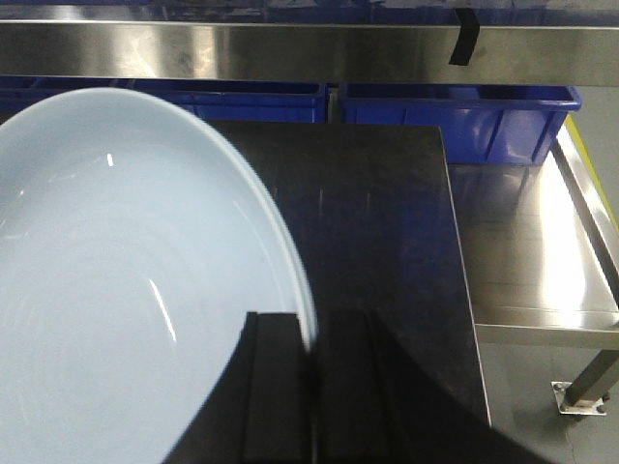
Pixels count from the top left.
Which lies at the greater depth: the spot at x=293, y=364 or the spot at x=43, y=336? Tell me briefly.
The spot at x=43, y=336, I'd say.
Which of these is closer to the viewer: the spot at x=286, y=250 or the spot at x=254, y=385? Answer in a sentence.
The nearer one is the spot at x=254, y=385.
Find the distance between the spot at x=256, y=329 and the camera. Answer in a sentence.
It's 0.105 metres away.
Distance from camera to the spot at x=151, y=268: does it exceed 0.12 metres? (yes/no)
Yes
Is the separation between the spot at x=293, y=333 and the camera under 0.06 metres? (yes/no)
No
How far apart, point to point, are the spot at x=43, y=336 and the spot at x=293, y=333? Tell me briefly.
About 0.116 metres.
